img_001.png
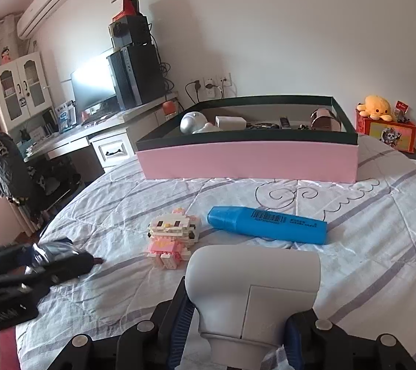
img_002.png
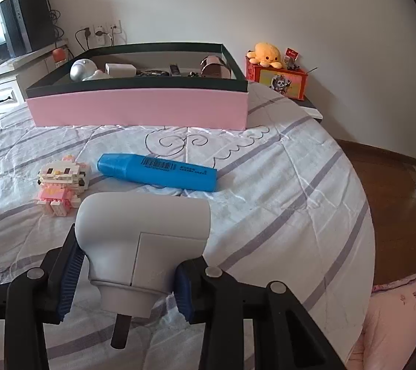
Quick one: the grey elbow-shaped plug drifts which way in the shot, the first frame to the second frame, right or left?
left
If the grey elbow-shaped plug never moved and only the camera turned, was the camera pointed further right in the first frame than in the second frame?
no
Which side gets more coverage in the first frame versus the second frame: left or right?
left
